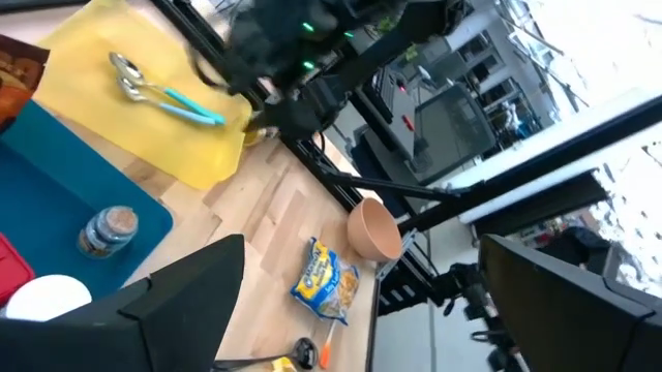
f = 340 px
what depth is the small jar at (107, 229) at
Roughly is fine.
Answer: 32 centimetres.
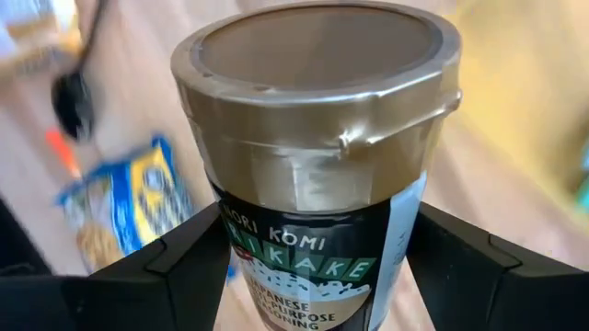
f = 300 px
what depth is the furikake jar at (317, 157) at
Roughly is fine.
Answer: 5 centimetres.
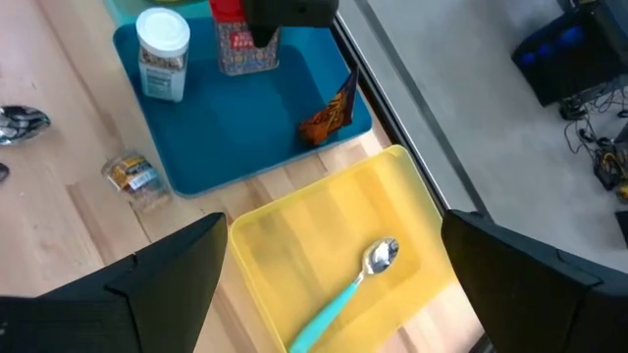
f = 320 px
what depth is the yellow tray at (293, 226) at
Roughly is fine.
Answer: 40 centimetres.
